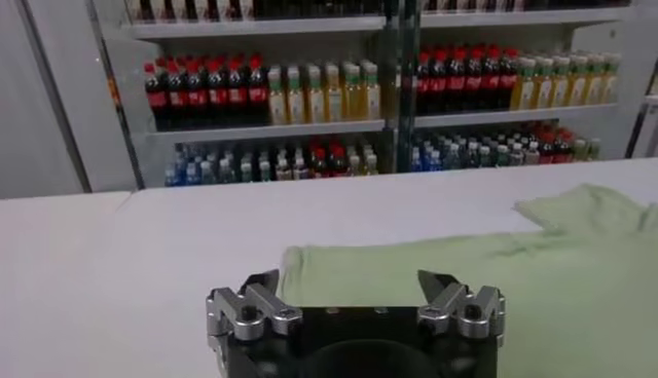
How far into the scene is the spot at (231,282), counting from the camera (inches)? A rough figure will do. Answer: 15 inches
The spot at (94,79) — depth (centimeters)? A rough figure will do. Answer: 169 centimeters
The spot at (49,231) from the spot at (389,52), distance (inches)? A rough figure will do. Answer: 43 inches
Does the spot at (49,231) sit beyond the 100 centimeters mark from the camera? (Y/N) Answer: N
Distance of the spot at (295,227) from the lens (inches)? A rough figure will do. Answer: 19 inches
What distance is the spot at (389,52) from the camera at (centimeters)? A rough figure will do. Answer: 120 centimeters
